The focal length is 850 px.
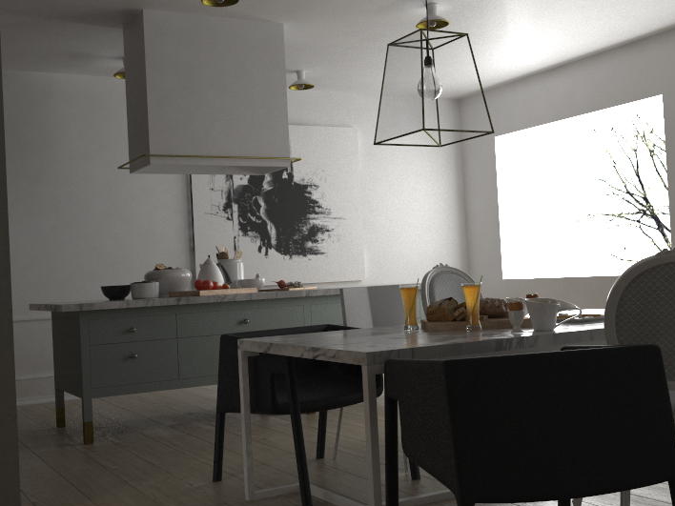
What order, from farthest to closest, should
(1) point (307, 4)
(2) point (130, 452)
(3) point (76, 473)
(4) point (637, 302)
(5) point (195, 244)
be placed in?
(5) point (195, 244)
(1) point (307, 4)
(2) point (130, 452)
(3) point (76, 473)
(4) point (637, 302)

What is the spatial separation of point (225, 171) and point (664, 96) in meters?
3.12

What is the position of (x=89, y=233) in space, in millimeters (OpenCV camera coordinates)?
(-1827, -141, 6130)

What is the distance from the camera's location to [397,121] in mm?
2992

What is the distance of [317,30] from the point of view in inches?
215

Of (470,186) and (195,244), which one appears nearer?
(195,244)

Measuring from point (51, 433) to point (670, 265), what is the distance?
3.52 meters

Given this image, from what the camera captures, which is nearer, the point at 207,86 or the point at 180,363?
the point at 180,363

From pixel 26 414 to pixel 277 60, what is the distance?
2783 mm

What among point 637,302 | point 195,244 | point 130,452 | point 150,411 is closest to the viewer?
point 637,302

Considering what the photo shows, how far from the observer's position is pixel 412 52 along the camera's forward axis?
296 centimetres

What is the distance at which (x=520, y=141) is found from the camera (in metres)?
7.88

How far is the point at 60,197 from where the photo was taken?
604cm

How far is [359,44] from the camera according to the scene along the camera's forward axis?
5.83 meters

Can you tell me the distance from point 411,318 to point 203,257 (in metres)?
3.71

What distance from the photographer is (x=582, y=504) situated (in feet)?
9.29

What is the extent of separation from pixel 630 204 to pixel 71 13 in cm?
446

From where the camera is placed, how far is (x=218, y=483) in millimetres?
3304

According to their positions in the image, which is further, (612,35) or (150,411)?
(612,35)

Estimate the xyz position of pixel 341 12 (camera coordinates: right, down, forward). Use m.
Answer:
(0.02, -1.45, 5.11)

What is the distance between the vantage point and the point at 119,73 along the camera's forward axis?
5.83 meters

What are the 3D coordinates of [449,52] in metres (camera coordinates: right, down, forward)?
(0.81, -1.46, 6.22)

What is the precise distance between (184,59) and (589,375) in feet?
11.6
